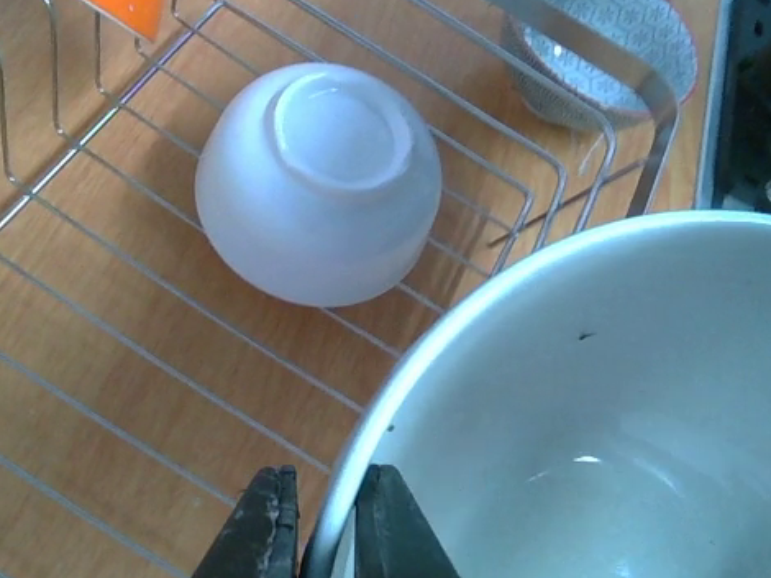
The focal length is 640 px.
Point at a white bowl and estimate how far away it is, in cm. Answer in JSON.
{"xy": [319, 169], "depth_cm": 24.9}
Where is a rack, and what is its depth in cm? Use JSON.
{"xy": [50, 394], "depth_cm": 26.5}
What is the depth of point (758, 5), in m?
0.483
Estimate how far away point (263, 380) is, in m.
0.288
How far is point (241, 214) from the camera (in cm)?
26.0
